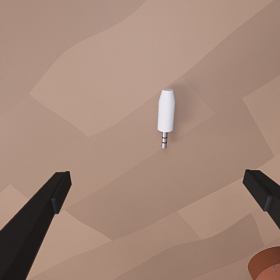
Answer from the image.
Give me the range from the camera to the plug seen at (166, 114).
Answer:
0.13 metres
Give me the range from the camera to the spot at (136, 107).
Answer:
0.14 metres
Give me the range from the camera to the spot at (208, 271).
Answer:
0.21 metres
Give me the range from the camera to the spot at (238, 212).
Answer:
0.17 metres
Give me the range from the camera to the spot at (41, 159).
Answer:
0.15 metres
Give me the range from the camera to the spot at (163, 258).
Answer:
0.20 metres
